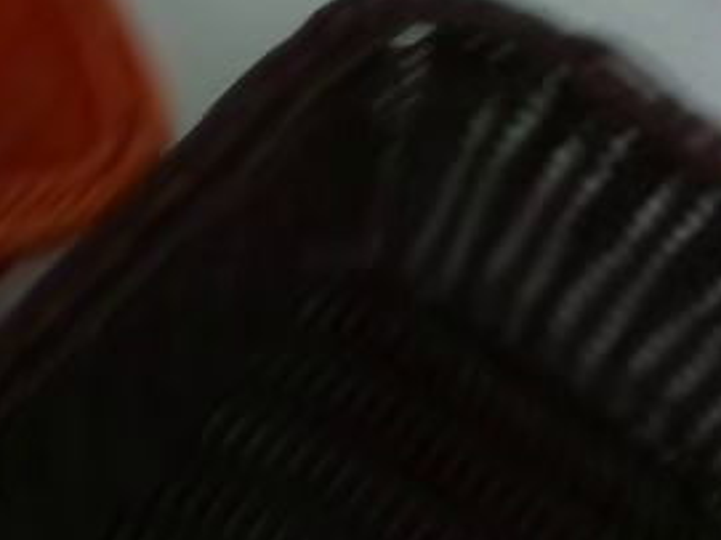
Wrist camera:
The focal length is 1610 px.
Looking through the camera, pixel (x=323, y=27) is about 36.8 cm away.
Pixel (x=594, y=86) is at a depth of 38.2 cm.
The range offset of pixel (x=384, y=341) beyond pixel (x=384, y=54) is 6.0 cm.
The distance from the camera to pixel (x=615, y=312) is 42.9 cm.
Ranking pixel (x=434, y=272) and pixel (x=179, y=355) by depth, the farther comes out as pixel (x=434, y=272).
